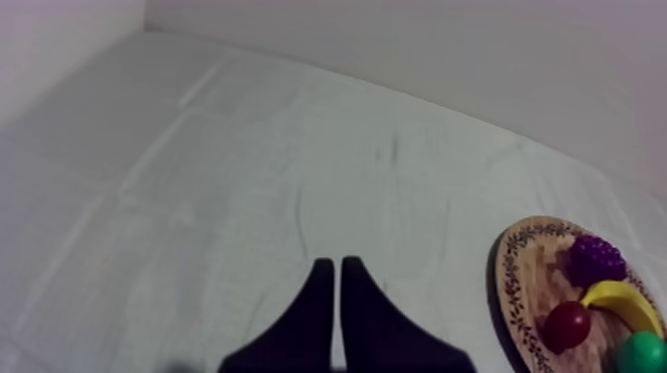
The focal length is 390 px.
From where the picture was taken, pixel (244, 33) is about 63.5 cm away.
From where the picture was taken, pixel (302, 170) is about 43.9 cm away.
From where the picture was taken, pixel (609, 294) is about 36.7 cm away.
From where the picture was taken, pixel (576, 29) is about 53.7 cm away.
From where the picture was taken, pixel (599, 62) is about 56.2 cm away.
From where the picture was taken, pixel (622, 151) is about 66.3 cm away.
